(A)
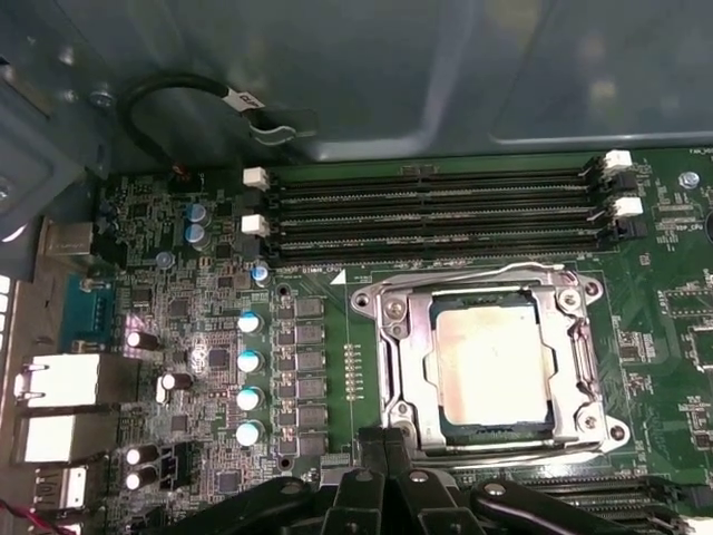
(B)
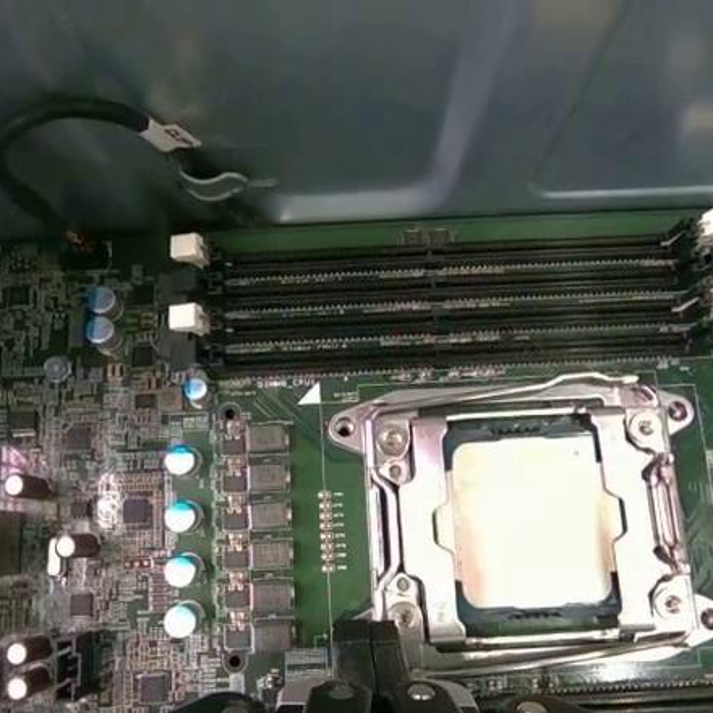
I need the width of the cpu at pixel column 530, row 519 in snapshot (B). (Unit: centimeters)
Just about 4 cm.
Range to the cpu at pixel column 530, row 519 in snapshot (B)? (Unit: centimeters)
The cpu at pixel column 530, row 519 in snapshot (B) sits about 17 cm away.
